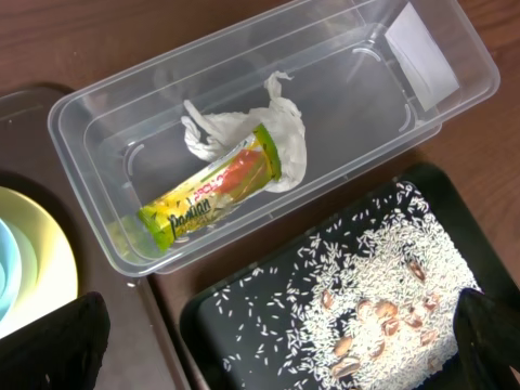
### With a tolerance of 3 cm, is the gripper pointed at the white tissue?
No.

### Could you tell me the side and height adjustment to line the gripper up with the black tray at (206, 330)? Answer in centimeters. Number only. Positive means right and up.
[-6.2, -17.2]

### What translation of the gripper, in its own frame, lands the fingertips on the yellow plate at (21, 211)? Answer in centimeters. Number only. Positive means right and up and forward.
[-21.7, -6.6, 19.0]

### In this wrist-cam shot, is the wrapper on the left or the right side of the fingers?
left

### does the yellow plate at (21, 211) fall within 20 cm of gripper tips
No.

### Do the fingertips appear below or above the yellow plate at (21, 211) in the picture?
Below.

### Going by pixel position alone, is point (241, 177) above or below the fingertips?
Above.

